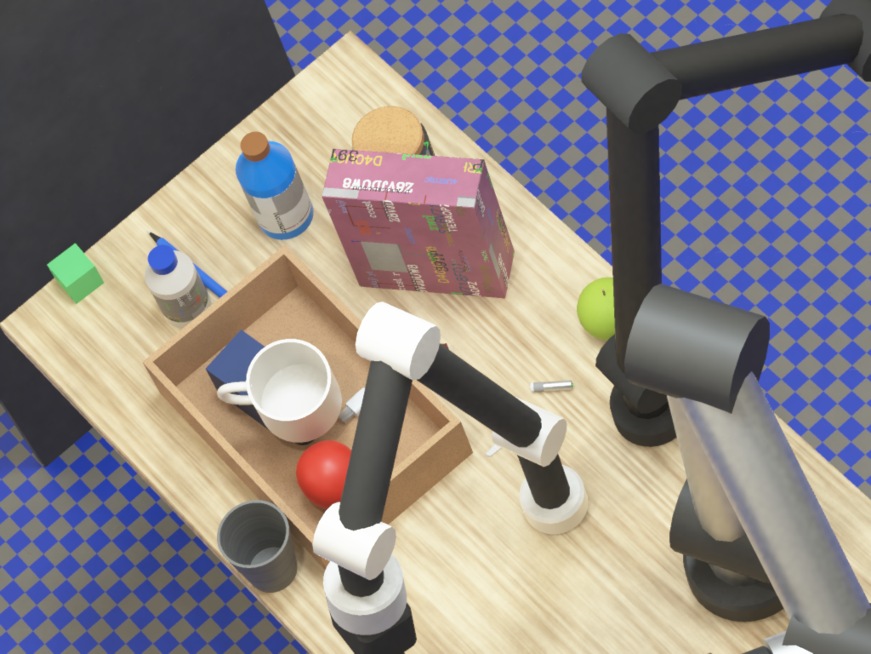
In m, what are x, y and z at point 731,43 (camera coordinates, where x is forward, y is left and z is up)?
(3.066, -0.274, 0.262)

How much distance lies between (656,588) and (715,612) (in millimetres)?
72

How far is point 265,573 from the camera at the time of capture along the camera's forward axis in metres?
3.418

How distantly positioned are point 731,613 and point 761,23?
1400 mm

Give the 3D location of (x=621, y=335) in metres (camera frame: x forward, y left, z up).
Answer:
(3.323, -0.186, -0.008)

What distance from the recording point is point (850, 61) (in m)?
3.173

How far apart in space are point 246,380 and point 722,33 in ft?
4.156

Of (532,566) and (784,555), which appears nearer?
(784,555)

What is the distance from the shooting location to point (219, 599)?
168.96 inches

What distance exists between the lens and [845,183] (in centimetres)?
440.9

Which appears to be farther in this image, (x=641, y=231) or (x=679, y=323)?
(x=641, y=231)

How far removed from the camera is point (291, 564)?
11.314ft

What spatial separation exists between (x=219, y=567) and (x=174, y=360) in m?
0.786

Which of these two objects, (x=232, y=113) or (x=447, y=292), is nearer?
(x=447, y=292)

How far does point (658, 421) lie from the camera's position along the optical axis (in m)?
3.450

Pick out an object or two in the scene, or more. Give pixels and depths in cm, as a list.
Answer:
- plug [352, 407]: 354.5 cm
- cube [76, 273]: 366.1 cm

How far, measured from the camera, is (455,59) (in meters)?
4.614

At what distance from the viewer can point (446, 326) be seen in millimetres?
3590
